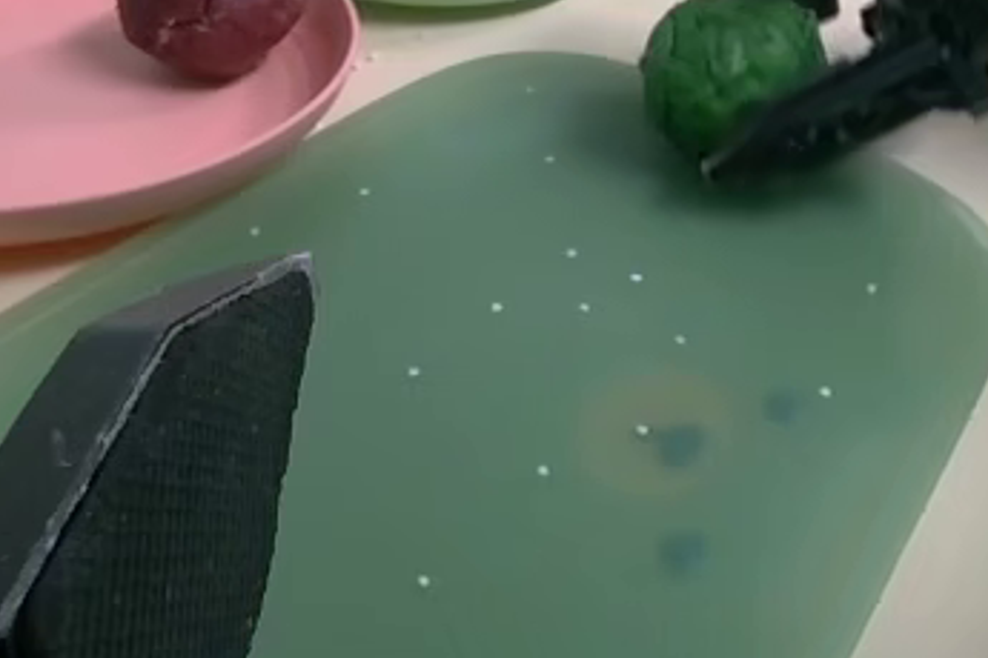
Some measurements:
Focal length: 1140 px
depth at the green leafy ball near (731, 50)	0.330 meters.
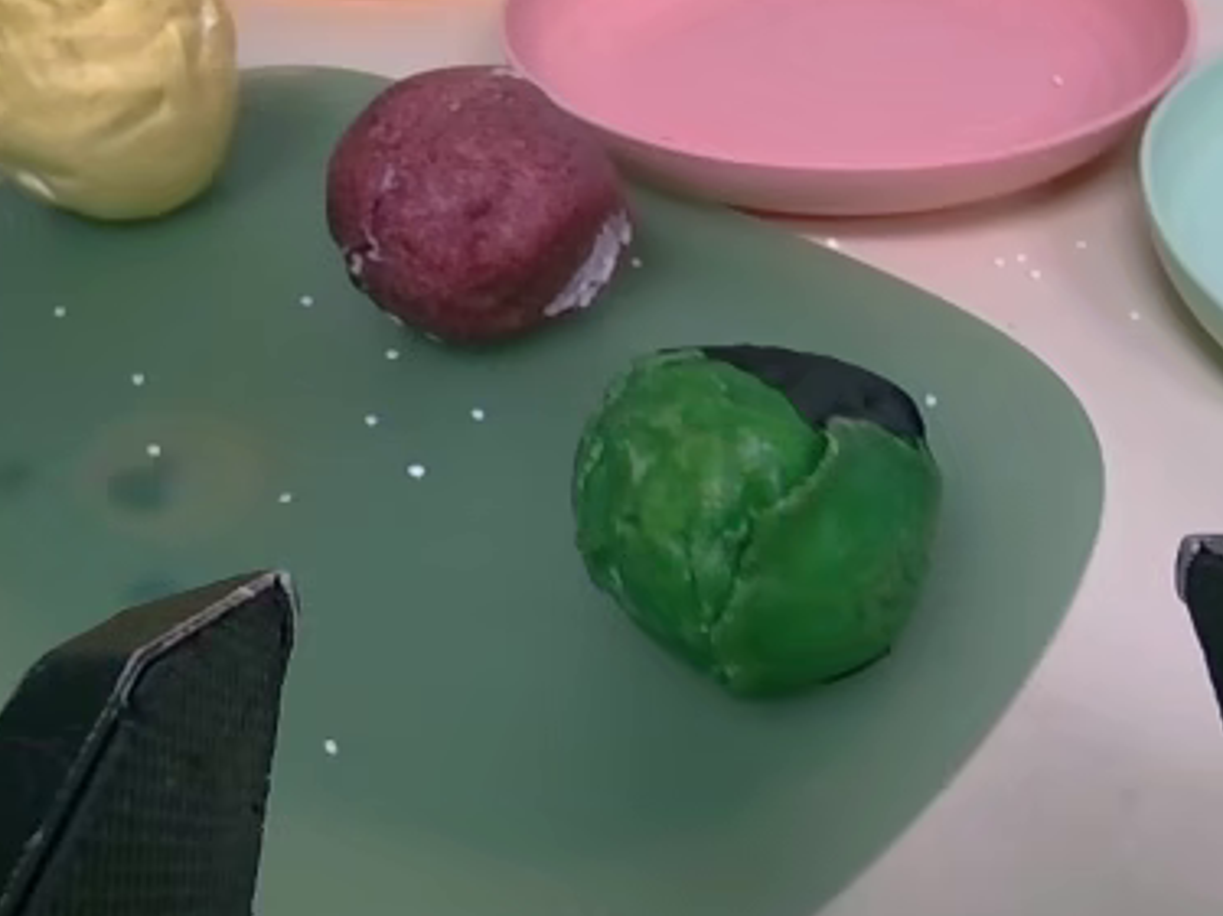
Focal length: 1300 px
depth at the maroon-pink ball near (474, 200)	0.263 meters.
